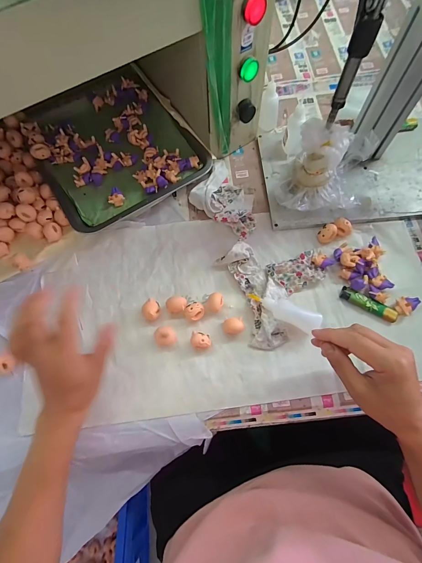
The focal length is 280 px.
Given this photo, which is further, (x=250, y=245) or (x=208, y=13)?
(x=250, y=245)

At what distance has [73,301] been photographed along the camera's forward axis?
0.329m

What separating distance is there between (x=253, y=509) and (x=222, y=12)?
59.0cm

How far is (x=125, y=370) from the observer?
39.7cm

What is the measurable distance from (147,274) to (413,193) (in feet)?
1.509

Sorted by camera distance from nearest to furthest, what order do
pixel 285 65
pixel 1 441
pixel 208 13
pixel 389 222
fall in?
pixel 208 13 < pixel 1 441 < pixel 389 222 < pixel 285 65

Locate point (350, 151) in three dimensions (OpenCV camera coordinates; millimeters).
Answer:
(230, -214, 458)

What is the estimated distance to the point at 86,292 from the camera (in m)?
0.435

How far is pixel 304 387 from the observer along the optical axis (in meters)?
0.380

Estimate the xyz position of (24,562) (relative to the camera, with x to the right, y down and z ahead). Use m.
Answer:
(-0.188, 0.284, 0.281)

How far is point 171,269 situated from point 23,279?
0.241 m

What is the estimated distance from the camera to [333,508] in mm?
337

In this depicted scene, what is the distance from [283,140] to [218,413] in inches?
18.29

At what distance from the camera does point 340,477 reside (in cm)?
38.2

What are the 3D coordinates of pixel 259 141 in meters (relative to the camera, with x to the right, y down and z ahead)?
(0.089, -0.260, 0.516)

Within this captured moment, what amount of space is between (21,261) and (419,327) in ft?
1.930

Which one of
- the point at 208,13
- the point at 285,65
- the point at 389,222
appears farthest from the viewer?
the point at 285,65

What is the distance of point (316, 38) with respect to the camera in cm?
60.2

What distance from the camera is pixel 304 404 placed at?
372 mm

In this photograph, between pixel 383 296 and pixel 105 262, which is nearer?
pixel 383 296

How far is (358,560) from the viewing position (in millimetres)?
265

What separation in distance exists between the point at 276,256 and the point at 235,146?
0.226 meters

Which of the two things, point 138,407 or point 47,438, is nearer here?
point 47,438
